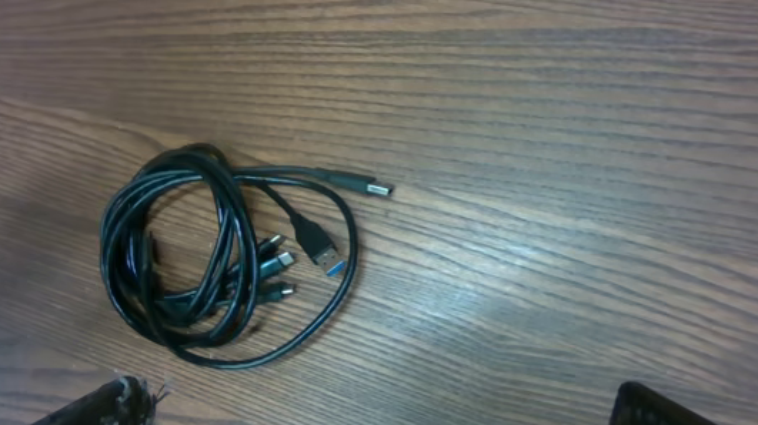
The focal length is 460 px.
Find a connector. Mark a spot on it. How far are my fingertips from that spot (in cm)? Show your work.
Where the fingertips would meet: at (387, 404), depth ≈ 9.5 cm
Connector: at (314, 241), depth ≈ 27.8 cm
Forward = object depth − fingertip depth = 27.8 − 9.5 = 18.3 cm
Right of the fingertips ≈ -4.4 cm
Down from the fingertips ≈ -3.1 cm
Straight-line distance = √(forward² + right² + down²) = √(18.3² + (-4.4)² + (-3.1)²) = 19.1 cm
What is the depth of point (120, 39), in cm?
34.2
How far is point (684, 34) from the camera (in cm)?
26.2
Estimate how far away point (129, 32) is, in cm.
34.1
